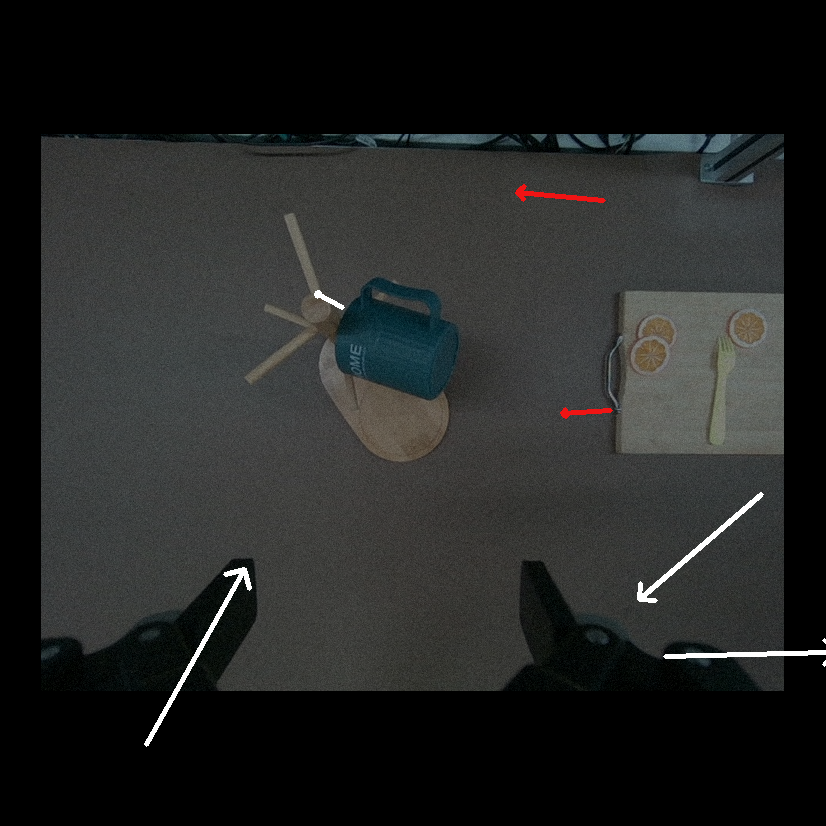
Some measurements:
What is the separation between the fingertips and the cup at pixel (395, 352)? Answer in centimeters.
roughly 26.8 centimeters

